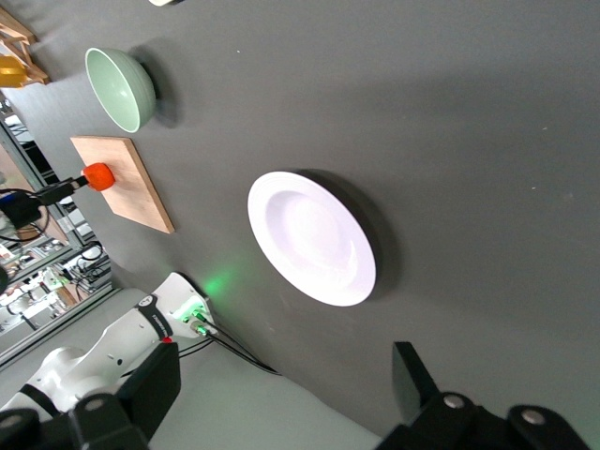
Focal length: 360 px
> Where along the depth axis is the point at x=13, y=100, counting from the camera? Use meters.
Around 1.171 meters
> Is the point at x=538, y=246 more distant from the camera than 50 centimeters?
No
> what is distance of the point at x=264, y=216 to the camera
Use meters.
Around 0.540 meters
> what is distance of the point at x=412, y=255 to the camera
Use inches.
Around 17.2 inches
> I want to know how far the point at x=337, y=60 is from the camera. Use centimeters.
Around 36.0 centimeters
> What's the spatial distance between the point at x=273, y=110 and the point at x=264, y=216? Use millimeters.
Around 158 millimeters
